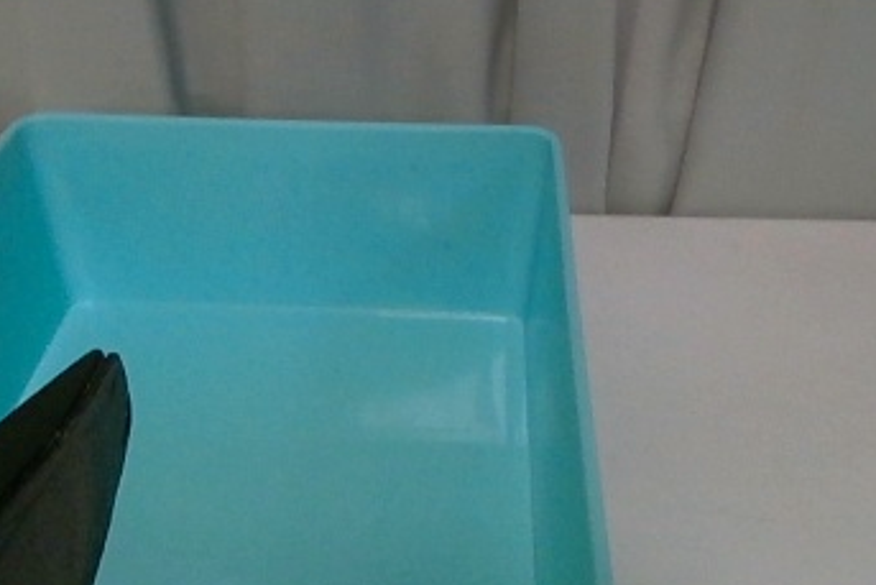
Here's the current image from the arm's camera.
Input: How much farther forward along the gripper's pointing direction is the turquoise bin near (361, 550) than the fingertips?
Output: ~175 mm
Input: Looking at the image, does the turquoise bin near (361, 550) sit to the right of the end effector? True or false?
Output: False
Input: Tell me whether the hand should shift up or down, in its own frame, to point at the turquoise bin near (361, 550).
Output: Down
